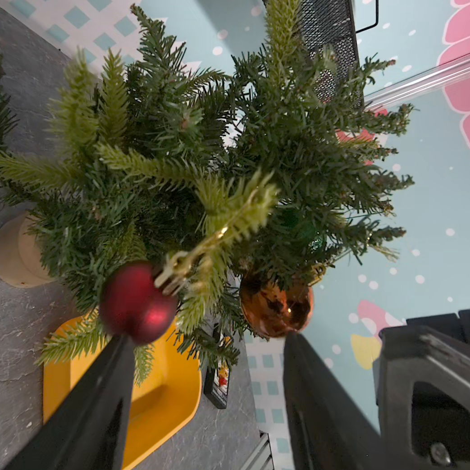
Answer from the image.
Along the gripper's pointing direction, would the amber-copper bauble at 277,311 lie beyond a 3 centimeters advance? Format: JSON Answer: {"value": true}
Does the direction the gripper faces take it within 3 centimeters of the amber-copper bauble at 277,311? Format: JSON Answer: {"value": false}
